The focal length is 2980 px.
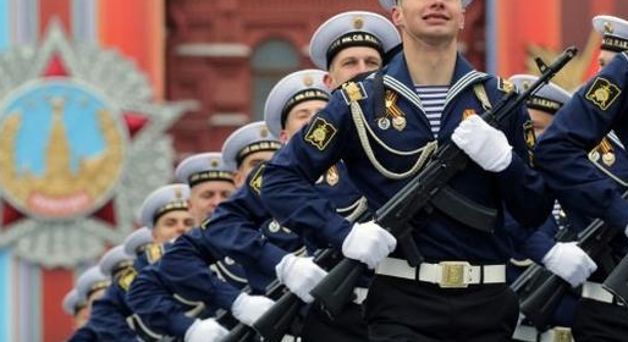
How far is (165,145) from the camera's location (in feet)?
110

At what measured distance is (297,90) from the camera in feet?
47.7

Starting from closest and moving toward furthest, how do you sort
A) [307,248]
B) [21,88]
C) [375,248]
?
1. [375,248]
2. [307,248]
3. [21,88]

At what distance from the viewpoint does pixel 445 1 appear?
1128 cm

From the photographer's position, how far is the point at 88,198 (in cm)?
3366

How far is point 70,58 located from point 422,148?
22.6 m

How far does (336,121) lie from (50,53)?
73.7 feet

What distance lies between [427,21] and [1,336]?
23.0m

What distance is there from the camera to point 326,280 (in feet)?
37.3

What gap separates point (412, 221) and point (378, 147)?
14.2 inches

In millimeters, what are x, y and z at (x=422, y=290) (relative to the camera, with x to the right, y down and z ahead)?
(398, 439, 10966)

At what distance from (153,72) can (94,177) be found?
1359 millimetres

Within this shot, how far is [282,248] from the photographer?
13.7 meters

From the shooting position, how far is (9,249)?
34033 mm

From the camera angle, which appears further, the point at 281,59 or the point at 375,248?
the point at 281,59

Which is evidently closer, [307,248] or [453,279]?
[453,279]

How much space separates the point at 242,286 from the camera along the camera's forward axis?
15119mm

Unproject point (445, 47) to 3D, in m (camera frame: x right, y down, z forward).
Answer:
(0.50, -0.47, 11.25)

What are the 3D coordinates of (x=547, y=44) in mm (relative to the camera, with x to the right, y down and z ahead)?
(2592, -1401, 32940)

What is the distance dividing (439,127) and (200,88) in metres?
23.3

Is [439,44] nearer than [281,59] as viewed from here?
Yes

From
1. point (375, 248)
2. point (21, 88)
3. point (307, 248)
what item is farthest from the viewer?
point (21, 88)

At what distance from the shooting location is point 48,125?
1321 inches
